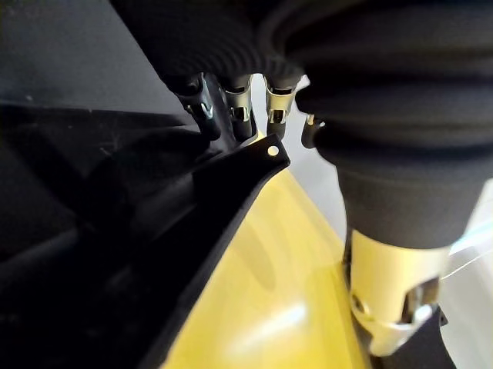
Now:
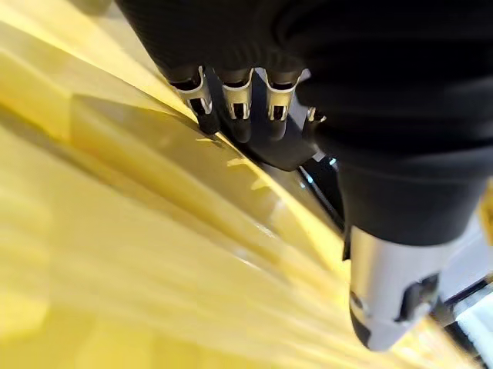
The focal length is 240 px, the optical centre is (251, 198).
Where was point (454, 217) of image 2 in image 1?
on the gripper
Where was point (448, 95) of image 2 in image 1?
on the gripper
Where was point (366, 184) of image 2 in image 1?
on the gripper
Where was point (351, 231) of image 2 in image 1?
on the gripper
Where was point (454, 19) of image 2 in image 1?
on the gripper
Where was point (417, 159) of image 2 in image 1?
on the gripper
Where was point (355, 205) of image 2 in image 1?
on the gripper
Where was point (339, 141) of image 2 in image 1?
on the gripper
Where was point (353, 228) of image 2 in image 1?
on the gripper
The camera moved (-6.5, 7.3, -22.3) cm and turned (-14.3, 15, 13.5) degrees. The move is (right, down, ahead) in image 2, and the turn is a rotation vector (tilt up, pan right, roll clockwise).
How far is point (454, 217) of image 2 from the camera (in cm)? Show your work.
Same point in image 1: it moves with the camera, so can't triangulate
Depth by eye ≈ 5.6 cm
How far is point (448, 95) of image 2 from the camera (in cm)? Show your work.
Same point in image 1: it moves with the camera, so can't triangulate
Depth by eye ≈ 4.2 cm
